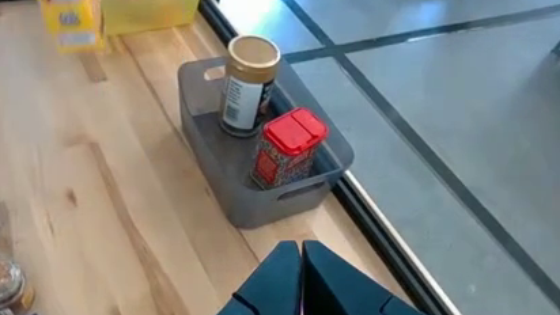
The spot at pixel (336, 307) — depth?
Close to 73 millimeters.
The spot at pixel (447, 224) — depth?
Close to 1705 millimeters.
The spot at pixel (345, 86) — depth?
Close to 2128 millimeters.
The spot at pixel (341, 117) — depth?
Close to 1974 millimeters.
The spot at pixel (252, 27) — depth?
Close to 2273 millimeters.
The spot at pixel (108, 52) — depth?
Close to 616 millimeters.
